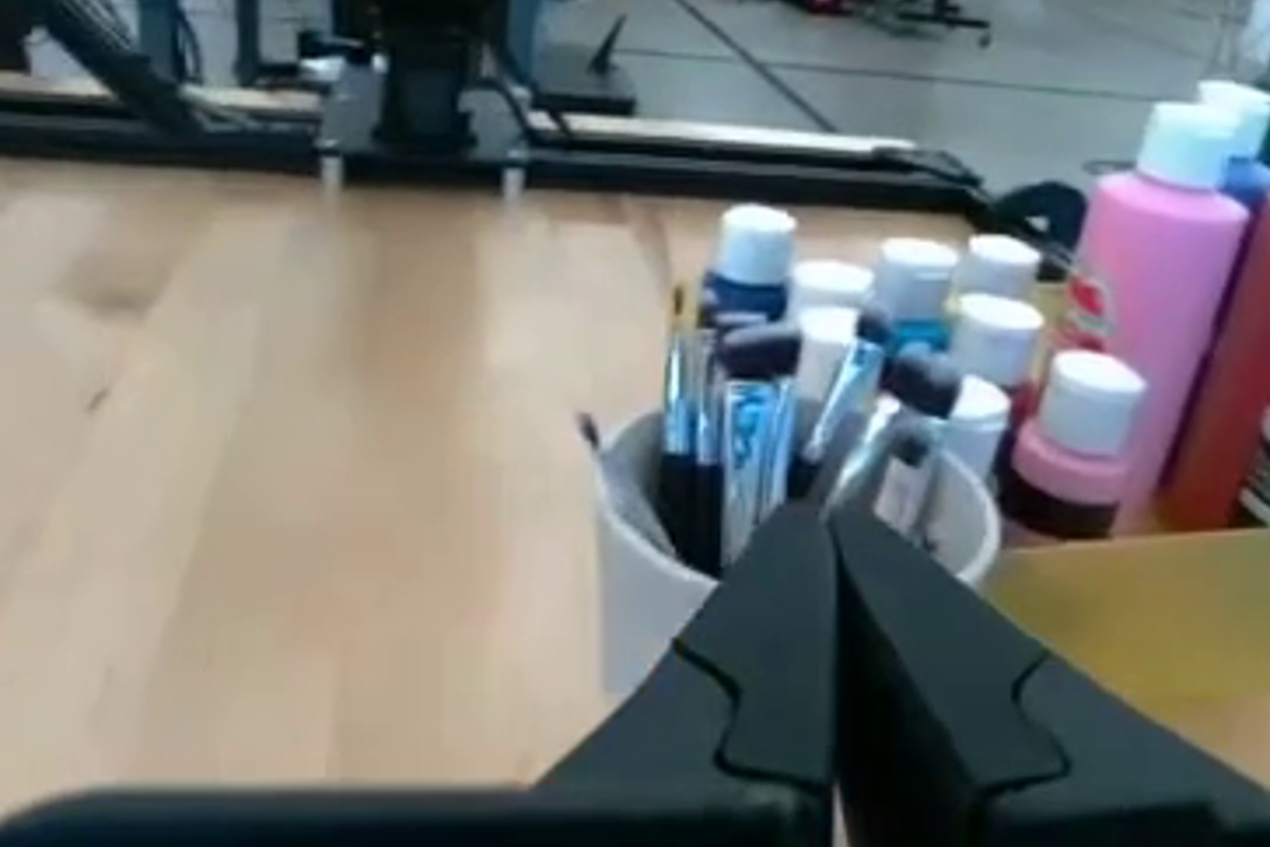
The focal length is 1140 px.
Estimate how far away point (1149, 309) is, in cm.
37.7
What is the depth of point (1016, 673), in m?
0.071
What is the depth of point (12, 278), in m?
0.512
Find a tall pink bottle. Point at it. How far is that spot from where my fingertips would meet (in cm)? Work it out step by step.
Where the fingertips would meet: pixel (835, 556), depth ~ 10.9 cm
Tall pink bottle: pixel (1163, 232), depth ~ 36.8 cm
Ahead = object depth - fingertip depth = 36.8 - 10.9 = 25.9 cm
Right of the fingertips ~ 13.1 cm
Down from the fingertips ~ -6.0 cm
Total distance = sqrt(ahead**2 + right**2 + down**2) = sqrt(25.9**2 + 13.1**2 + (-6.0)**2) = 29.6 cm
